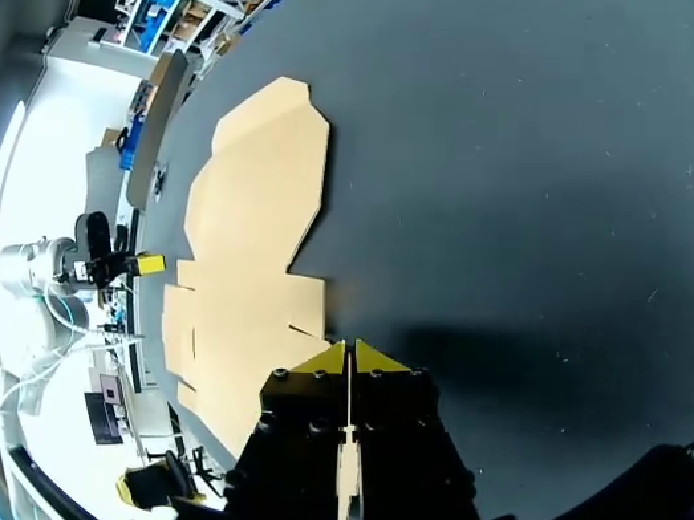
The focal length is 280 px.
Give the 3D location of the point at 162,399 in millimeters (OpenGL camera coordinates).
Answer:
(-2282, -1764, -2595)

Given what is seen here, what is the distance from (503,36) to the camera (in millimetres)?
103

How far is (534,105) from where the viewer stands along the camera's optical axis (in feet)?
0.318

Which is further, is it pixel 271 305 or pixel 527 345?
pixel 271 305

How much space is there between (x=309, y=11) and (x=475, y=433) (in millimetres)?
414

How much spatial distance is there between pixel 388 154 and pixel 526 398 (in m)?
0.145

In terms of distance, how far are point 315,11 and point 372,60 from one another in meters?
0.164

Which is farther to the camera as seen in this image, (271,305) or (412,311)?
(271,305)

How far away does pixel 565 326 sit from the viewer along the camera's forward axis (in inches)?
3.41

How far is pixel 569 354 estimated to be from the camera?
84 mm

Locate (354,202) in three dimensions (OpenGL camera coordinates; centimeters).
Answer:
(0.5, 3.4, -16.3)

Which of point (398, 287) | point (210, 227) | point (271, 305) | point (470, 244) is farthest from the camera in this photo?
point (210, 227)

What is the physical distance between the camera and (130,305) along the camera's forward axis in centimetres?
107.4

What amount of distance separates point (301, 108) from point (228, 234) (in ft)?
0.457

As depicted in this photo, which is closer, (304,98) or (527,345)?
(527,345)

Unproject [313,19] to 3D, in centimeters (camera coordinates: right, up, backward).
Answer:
(-3.9, 26.5, -22.3)

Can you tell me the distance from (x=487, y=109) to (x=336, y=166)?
0.101 metres

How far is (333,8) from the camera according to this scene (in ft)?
0.671

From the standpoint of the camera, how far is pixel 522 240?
102 mm

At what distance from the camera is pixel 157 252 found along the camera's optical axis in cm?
49.5

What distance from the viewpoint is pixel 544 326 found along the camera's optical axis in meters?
0.093

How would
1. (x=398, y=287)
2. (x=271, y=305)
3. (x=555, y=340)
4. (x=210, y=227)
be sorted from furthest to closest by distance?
(x=210, y=227) > (x=271, y=305) > (x=398, y=287) > (x=555, y=340)

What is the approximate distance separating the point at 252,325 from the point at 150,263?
0.227m
